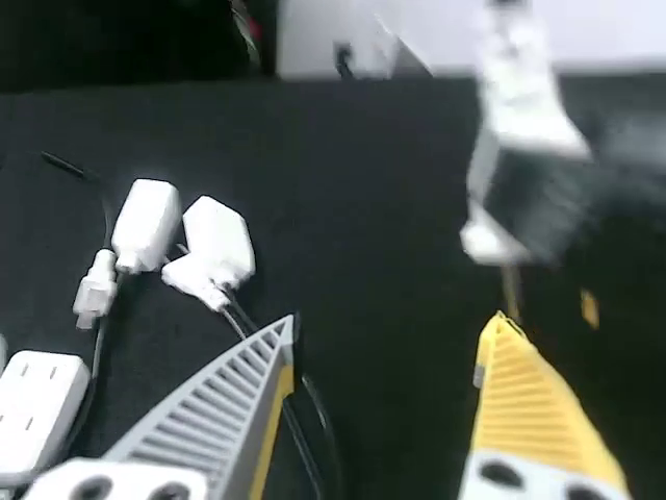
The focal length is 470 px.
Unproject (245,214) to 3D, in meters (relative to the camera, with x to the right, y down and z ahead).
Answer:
(-0.051, -0.020, 0.312)

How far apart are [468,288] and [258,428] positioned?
0.220 metres

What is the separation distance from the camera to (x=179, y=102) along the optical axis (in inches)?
15.48

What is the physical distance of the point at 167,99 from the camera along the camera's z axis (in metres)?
0.395

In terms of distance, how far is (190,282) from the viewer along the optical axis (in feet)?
0.839

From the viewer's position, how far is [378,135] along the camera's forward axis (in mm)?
391

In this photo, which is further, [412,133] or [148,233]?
[412,133]

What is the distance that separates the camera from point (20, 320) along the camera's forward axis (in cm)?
24.3

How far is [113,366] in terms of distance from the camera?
0.231 metres

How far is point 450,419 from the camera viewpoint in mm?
230

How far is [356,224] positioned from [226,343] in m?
0.120

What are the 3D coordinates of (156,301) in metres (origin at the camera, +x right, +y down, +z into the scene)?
(-0.090, 0.031, 0.259)

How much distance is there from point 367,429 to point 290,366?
0.410 feet

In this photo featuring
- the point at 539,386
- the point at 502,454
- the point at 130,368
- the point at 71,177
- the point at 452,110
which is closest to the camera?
the point at 502,454

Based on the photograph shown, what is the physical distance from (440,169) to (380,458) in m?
0.228

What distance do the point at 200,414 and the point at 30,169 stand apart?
30.0cm

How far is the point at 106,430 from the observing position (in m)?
0.210

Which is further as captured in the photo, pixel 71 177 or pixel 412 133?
pixel 412 133

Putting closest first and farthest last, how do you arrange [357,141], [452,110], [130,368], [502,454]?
[502,454]
[130,368]
[357,141]
[452,110]

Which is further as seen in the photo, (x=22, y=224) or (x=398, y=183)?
(x=398, y=183)

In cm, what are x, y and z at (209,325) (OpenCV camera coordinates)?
(-6.0, 4.3, 25.2)

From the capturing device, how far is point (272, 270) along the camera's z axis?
0.925 ft
